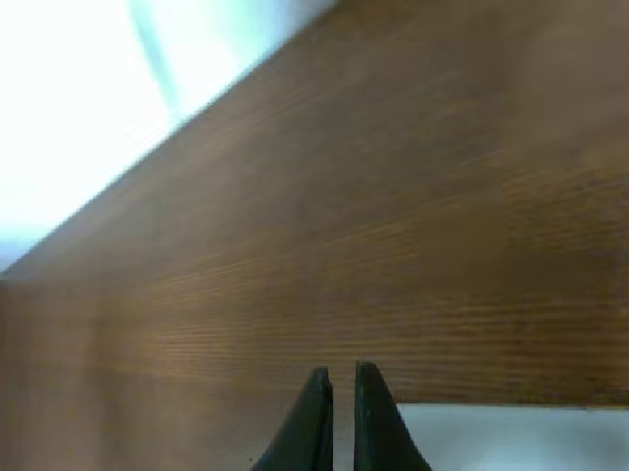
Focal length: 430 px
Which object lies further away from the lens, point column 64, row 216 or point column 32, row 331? Point column 32, row 331
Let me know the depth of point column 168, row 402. 0.267 m
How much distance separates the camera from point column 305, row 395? 0.078 m
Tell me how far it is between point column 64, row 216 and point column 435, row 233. 0.440 m
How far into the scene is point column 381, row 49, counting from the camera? 0.146 m
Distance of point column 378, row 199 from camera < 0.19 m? Yes
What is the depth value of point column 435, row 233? 0.129 m
